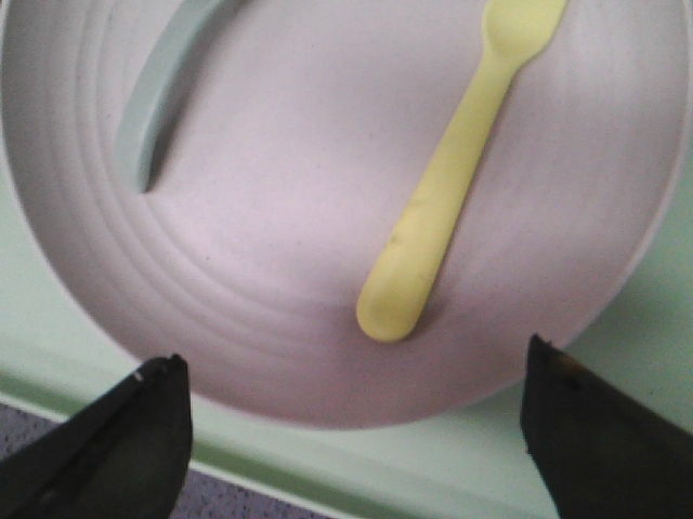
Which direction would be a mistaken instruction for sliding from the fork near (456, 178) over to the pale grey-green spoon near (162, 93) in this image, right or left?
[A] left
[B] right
B

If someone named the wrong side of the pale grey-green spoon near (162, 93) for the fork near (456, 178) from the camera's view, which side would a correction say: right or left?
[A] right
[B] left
A

